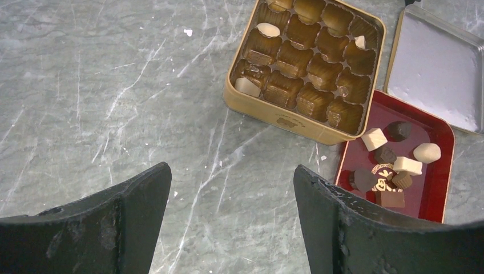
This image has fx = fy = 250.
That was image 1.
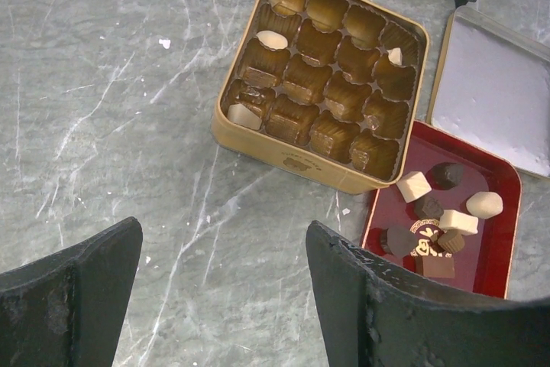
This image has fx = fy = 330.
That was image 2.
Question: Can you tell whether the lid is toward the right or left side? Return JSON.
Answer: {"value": "right"}

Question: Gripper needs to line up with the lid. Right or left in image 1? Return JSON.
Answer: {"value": "right"}

